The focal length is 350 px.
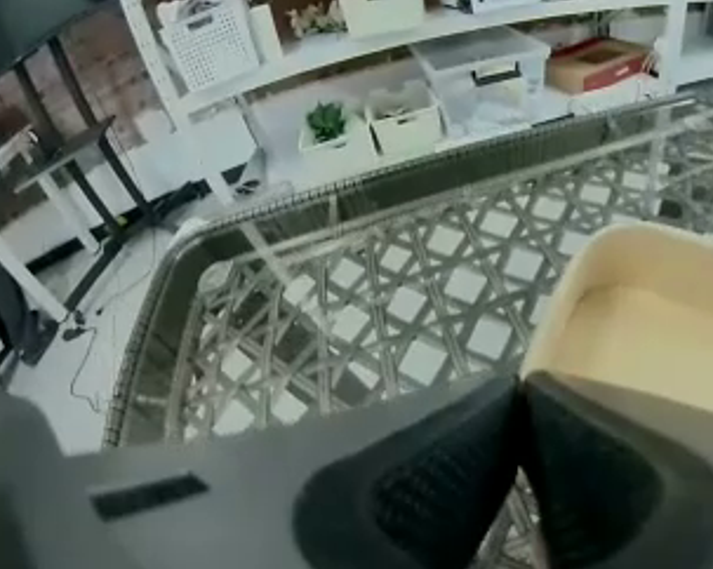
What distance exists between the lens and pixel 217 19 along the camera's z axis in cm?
89.7

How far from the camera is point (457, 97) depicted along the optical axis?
3.401ft

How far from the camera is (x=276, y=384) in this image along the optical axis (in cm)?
24.3

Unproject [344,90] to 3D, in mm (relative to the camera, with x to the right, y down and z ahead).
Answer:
(-109, -883, 1577)

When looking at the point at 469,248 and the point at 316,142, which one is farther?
the point at 316,142

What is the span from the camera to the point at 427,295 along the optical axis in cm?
23.7

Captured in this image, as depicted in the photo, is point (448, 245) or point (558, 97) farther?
point (558, 97)

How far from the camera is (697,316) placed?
103mm

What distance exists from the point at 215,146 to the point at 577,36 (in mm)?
1966

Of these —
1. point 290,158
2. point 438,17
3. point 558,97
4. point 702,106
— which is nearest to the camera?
point 702,106

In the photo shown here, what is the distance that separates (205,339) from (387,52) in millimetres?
1591

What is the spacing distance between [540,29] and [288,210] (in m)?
1.759

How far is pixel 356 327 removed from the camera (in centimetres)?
24.4

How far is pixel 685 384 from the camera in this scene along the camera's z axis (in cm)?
10.5

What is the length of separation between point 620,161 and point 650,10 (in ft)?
6.992

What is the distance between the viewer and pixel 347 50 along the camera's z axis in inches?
38.92

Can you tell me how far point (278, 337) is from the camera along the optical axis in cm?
26.5

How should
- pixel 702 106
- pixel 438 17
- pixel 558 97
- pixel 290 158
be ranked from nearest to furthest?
pixel 702 106
pixel 438 17
pixel 558 97
pixel 290 158

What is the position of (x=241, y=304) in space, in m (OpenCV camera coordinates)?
(-0.089, 0.016, 0.299)

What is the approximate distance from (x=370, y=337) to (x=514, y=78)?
106.7 cm

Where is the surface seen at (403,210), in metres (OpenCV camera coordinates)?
(0.037, -0.060, 0.295)

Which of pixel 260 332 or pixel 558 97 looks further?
pixel 558 97

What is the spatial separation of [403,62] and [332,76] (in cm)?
33.4
